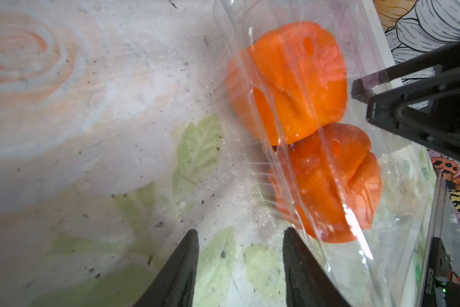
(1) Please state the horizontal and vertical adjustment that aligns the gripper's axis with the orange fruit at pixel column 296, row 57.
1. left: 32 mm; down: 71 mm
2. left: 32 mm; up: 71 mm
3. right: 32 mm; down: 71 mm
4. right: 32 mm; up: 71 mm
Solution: 4.
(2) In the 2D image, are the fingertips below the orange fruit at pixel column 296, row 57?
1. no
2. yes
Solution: 2.
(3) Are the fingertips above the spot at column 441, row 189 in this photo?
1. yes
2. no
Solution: 2.
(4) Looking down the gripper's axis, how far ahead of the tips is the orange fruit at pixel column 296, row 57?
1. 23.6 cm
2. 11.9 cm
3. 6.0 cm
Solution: 3.
